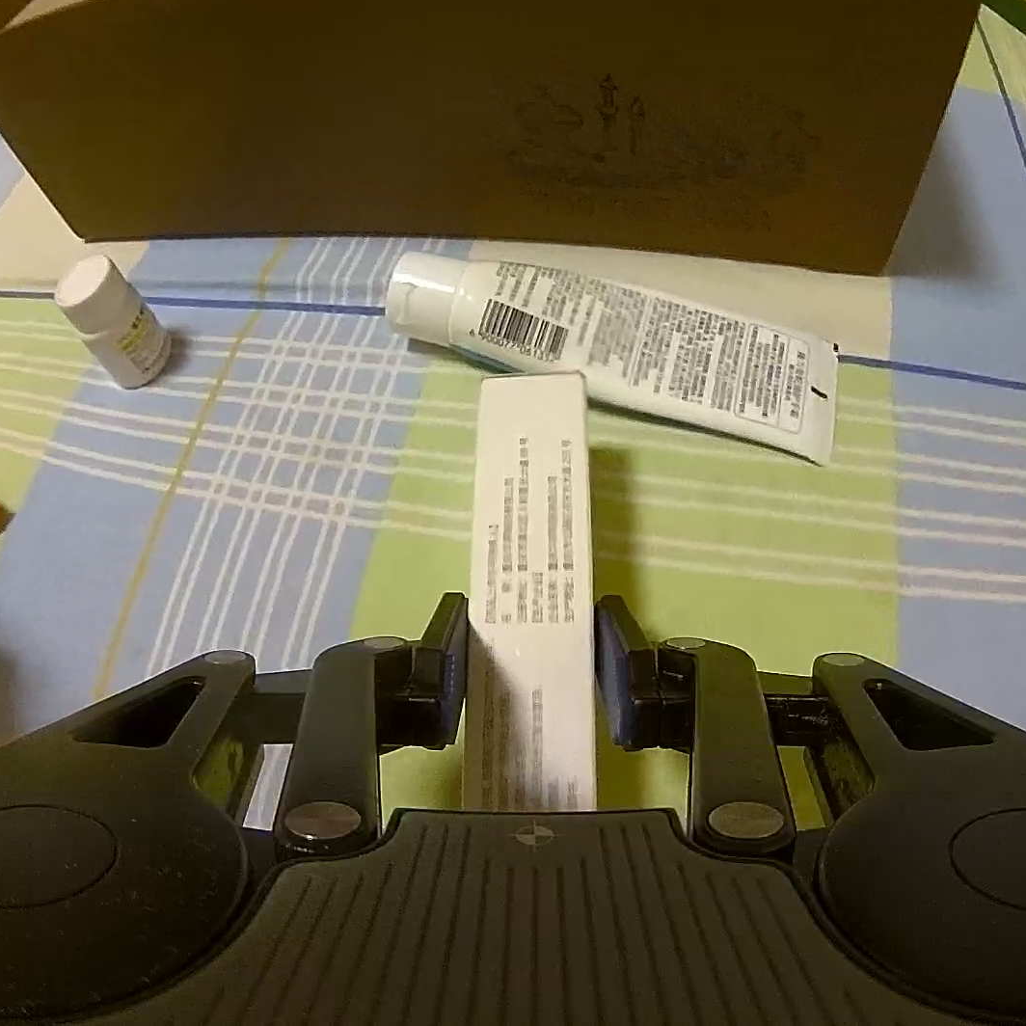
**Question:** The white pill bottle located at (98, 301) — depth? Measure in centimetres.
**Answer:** roughly 21 cm

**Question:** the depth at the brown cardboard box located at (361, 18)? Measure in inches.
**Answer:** roughly 7 in

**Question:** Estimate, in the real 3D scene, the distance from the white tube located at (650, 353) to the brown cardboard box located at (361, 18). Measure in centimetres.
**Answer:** roughly 13 cm

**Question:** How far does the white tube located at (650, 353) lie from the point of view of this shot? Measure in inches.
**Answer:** roughly 8 in

